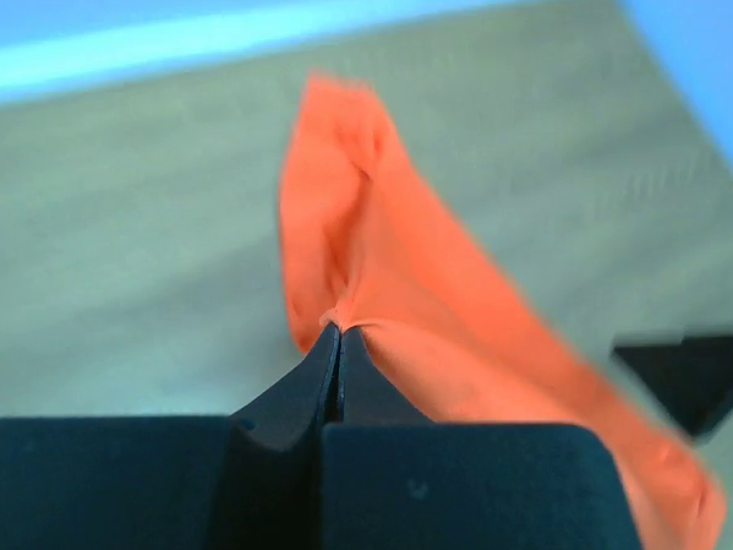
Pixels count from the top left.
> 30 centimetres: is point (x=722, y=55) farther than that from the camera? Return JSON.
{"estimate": true}
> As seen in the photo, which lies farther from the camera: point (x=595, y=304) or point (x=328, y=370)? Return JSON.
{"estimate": "point (x=595, y=304)"}
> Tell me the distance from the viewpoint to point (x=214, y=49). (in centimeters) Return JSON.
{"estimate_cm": 50.0}
